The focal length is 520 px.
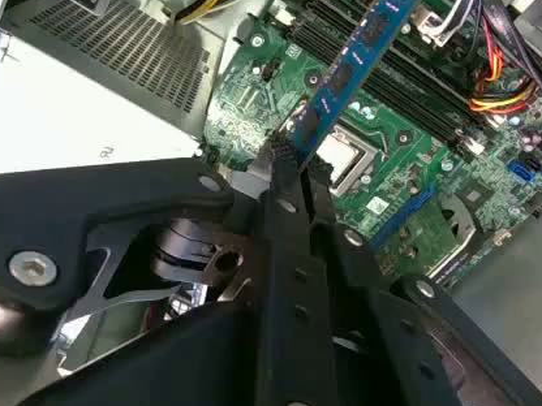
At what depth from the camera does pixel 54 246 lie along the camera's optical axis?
7.7cm

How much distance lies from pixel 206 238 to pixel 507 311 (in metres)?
0.321

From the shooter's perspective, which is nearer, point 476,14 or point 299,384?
point 299,384

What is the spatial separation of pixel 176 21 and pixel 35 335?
261 mm

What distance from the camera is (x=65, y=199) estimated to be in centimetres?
8.7

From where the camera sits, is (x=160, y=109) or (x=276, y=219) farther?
(x=160, y=109)

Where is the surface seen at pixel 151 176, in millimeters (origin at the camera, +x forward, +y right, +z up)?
(106, -25, 6)

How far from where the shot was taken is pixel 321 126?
0.159 metres

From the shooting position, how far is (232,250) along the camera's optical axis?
111 mm

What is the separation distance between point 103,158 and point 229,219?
104 mm

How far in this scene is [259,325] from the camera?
7.9 centimetres

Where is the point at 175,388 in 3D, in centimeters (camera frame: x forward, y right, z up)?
(6.8, -1.3, -2.5)

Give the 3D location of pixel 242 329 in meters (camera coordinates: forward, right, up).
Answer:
(0.084, -0.005, -0.021)

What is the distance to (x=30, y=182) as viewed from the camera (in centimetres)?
8.7

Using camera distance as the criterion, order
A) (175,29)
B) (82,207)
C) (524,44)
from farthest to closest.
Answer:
(175,29)
(524,44)
(82,207)

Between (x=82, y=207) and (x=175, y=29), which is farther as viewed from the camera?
(x=175, y=29)

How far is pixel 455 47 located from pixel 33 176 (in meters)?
0.279

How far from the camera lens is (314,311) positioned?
86 millimetres

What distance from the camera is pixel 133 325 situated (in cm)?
30.6

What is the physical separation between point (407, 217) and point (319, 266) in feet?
0.924

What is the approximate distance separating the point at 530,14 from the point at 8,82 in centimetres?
29.9

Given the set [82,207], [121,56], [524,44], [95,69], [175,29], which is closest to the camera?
[82,207]

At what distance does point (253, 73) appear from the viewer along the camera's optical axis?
0.328 meters
